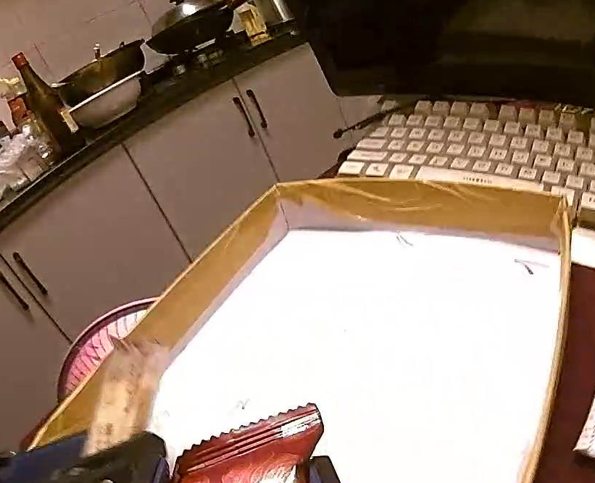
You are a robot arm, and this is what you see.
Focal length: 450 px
Tell me the distance from the camera to the spot at pixel 335,282. A rough figure will do.

300 mm

Tell me the distance from the camera to the spot at pixel 441,158. A rough figure will do.

349 mm

Tell me the distance from the camera to the spot at pixel 386,65. A rough figure will do.

433 mm

Tell me the distance from the camera to the spot at pixel 317,45. A rough figure will do.

465 mm

Tell me the distance from the camera to the spot at pixel 44,22. A rough figure will do.

1150 mm

